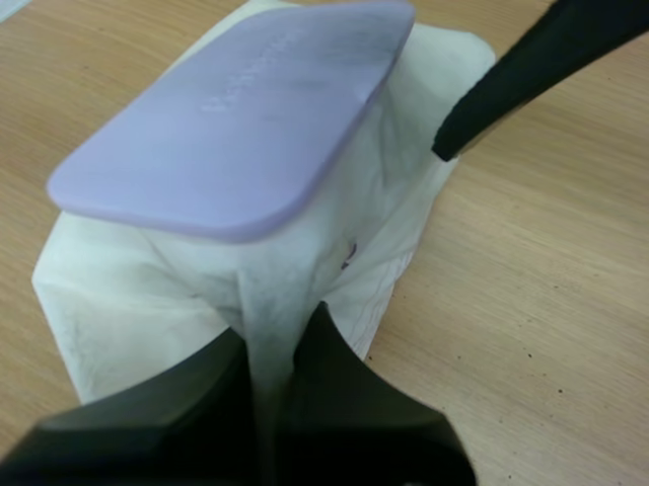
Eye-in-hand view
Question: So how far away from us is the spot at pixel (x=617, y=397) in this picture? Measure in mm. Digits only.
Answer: 158

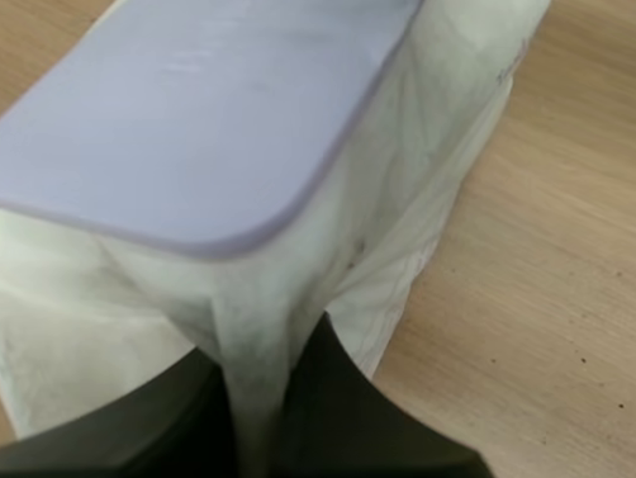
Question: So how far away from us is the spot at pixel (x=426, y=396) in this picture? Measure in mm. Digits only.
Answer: 154

